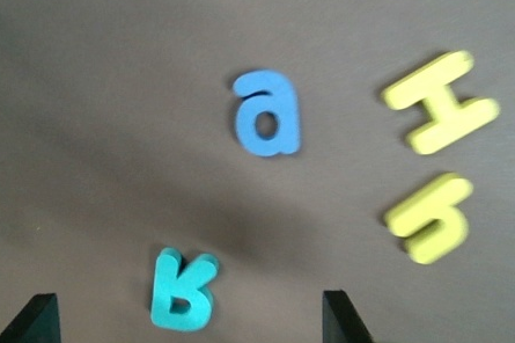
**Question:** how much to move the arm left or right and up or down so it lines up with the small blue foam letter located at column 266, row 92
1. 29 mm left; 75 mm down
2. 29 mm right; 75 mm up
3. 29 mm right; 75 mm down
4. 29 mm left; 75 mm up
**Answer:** 2. 29 mm right; 75 mm up

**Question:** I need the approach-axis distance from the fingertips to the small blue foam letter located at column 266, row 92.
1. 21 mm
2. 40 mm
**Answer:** 1. 21 mm

